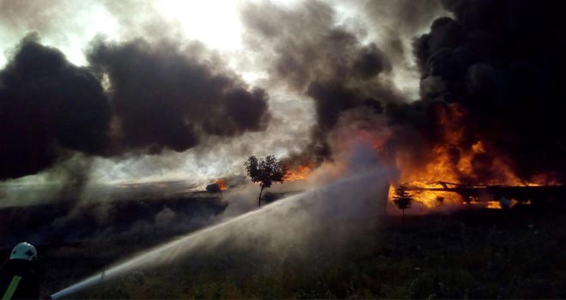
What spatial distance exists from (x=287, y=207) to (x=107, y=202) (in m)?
31.0

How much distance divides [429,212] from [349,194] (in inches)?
347

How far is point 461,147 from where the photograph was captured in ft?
142

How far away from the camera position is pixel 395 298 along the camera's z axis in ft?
35.4

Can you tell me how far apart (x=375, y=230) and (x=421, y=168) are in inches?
632

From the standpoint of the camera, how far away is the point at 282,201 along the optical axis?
118 feet

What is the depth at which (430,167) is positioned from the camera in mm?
42281

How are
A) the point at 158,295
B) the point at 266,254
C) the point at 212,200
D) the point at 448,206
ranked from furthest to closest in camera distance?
the point at 212,200
the point at 448,206
the point at 266,254
the point at 158,295

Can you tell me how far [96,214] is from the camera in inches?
1783

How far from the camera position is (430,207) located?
37.3 meters

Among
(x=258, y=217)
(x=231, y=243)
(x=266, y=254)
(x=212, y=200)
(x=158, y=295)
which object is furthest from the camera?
(x=212, y=200)

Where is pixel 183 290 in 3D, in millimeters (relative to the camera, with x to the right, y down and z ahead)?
(-3720, 5265, 13164)

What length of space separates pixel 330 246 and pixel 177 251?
10.0 metres

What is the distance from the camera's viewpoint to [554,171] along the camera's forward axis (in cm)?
4516

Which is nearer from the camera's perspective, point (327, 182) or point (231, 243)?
point (231, 243)

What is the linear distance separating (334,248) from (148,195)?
1963 inches

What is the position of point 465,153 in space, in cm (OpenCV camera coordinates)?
(2294, 49, 4412)

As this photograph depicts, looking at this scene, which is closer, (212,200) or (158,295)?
(158,295)

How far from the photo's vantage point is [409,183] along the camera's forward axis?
134 feet

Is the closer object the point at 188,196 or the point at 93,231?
the point at 93,231

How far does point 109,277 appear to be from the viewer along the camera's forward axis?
16781 millimetres

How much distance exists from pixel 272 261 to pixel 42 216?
127ft

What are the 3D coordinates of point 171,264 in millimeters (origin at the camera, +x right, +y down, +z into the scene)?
(-6133, 6323, 19359)
